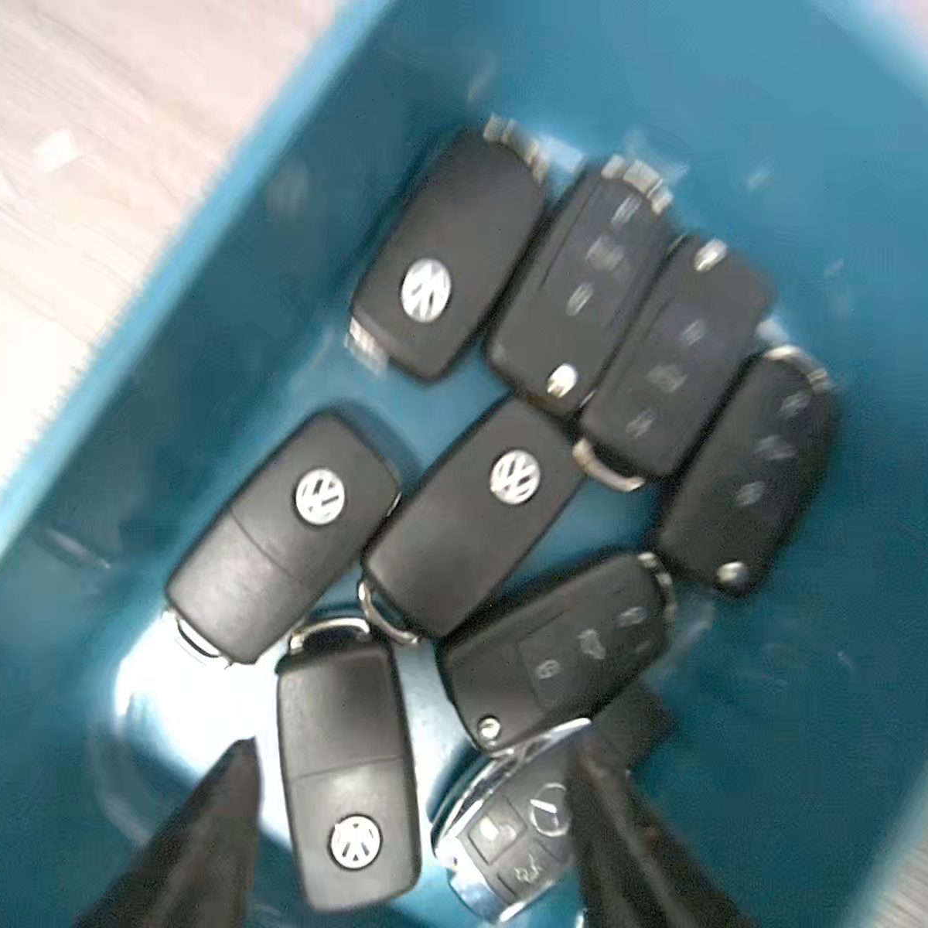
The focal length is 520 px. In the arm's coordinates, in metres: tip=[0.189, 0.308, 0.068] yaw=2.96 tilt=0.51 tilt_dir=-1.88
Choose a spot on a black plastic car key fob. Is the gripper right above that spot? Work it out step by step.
Black plastic car key fob: at (547, 655)
Spot straight below the gripper: (420, 665)
Gap right in the picture ≈ 0.031 m
Gap up in the picture ≈ 0.008 m
Picture right, in the arm's axes = (cos(yaw), sin(yaw)) = (cos(2.96), sin(2.96)) = (-0.984, 0.181)
Picture up, in the arm's axes = (-sin(yaw), cos(yaw)) = (-0.181, -0.984)
Move = gap right * picture right + gap up * picture up = 0.031 * (-0.984, 0.181) + 0.008 * (-0.181, -0.984) = (-0.032, -0.002) m
Target = tip + move = (0.189, 0.308) + (-0.032, -0.002) = (0.157, 0.306) m
Distance to move = sqrt((-0.032)^2 + (-0.002)^2) = 0.032 m
Lined up (within 0.02 m)? 0.032 >= 0.02, so no
